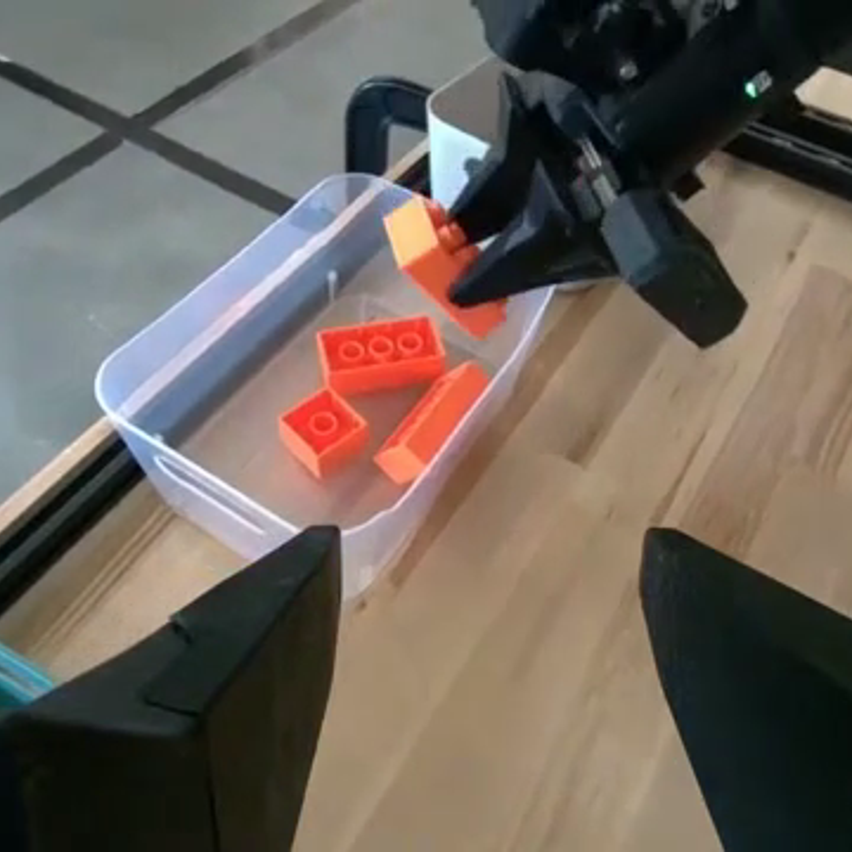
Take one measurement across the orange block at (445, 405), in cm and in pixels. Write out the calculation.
Real size ~ 7.5 cm
Opposite edges: (388, 476), (477, 366)
Apparent size = sqrt((477 - 388)**2 + (476 - 366)**2) = 141 px
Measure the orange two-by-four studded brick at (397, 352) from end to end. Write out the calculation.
Real size ~ 6.7 cm
Opposite edges: (322, 364), (444, 346)
Apparent size = sqrt((444 - 322)**2 + (364 - 346)**2) = 123 px
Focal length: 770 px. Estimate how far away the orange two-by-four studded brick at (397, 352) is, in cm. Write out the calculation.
Depth = focal length * real size / apparent size = 770 * 6.7 / 123 = 41.9 cm
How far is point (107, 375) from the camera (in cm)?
32.5
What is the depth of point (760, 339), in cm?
47.7
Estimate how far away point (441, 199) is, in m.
0.492
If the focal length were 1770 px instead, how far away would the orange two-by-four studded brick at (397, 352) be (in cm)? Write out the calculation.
Depth = focal length * real size / apparent size = 1770 * 6.7 / 123 = 96.4 cm
